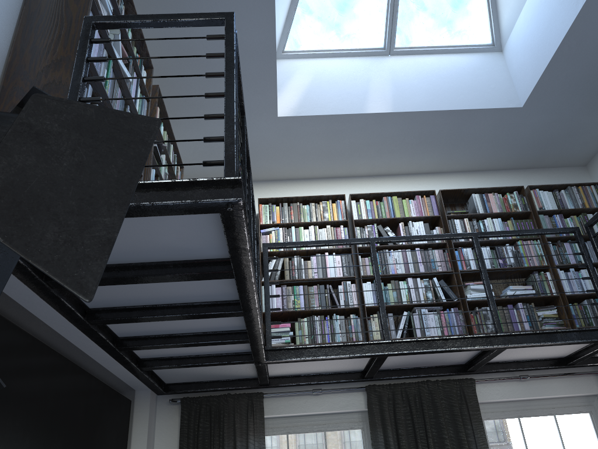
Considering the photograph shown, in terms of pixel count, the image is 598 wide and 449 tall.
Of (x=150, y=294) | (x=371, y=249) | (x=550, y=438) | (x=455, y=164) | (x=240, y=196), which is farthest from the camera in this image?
(x=455, y=164)

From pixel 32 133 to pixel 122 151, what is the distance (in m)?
0.08

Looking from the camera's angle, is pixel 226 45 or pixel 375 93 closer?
pixel 226 45

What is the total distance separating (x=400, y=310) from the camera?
15.3 ft

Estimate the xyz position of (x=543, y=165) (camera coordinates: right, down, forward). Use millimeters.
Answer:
(2647, -410, 5591)

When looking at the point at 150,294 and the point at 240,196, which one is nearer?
the point at 240,196

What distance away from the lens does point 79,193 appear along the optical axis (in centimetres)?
44

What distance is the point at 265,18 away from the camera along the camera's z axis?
3.65m

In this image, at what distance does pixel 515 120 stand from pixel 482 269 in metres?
1.67

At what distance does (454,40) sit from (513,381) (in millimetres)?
3184

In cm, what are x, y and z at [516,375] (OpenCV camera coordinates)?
(190, 150, 453)

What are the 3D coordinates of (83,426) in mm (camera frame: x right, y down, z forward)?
(-1260, 1299, 3021)

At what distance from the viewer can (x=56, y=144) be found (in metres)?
0.46

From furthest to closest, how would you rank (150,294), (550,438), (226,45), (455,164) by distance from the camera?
(455,164)
(550,438)
(150,294)
(226,45)

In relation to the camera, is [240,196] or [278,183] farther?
[278,183]

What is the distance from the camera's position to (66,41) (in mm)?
2145

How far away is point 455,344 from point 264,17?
2.69m

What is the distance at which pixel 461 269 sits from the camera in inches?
186

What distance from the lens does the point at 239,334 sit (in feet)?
10.5

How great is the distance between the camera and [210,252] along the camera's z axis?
7.16ft

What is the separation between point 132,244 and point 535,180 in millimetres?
4749

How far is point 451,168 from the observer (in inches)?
217

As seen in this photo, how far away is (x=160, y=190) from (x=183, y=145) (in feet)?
10.6
